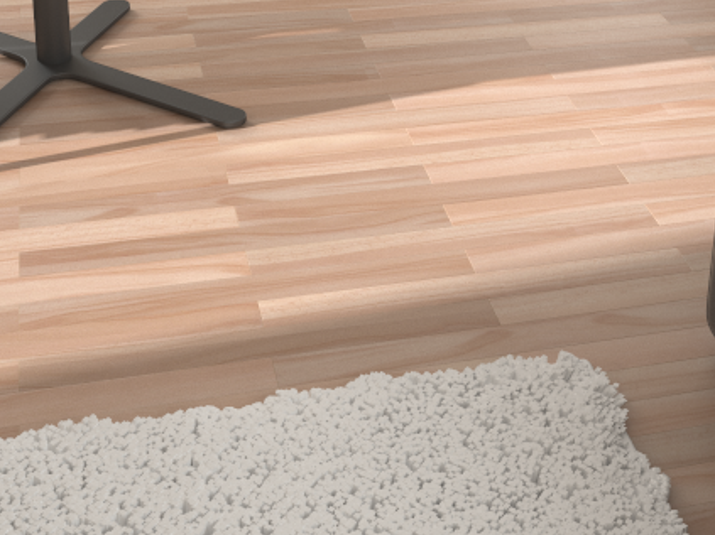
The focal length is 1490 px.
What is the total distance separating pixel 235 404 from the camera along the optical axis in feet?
8.49

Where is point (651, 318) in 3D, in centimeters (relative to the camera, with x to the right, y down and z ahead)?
(54, 10, 278)

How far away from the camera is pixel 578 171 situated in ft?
10.6

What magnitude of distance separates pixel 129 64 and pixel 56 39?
0.18m

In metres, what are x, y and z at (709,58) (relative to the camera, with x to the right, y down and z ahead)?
(0.89, -0.52, 3.71)

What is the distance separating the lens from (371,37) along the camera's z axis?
3794mm

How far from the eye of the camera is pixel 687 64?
12.1ft

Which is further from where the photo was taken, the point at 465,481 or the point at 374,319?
the point at 374,319

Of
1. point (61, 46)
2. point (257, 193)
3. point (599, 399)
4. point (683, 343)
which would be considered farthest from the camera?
point (61, 46)

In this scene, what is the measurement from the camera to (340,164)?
10.7 ft

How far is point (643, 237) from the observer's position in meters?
3.01

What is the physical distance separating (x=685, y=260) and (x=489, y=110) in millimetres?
718

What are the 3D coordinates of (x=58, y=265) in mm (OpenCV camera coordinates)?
(-558, -11, 2931)

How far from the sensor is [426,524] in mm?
2300

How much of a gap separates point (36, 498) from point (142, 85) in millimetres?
1381

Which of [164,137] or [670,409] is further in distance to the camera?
[164,137]

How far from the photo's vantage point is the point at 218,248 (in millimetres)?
2978

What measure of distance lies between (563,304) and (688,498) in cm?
53

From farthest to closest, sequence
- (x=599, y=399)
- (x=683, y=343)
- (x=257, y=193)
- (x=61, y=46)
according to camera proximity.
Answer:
(x=61, y=46)
(x=257, y=193)
(x=683, y=343)
(x=599, y=399)

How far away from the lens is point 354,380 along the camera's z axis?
2636 millimetres

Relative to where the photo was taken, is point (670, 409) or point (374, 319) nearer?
point (670, 409)

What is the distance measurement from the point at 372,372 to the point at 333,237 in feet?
1.53

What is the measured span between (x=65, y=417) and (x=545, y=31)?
5.89ft
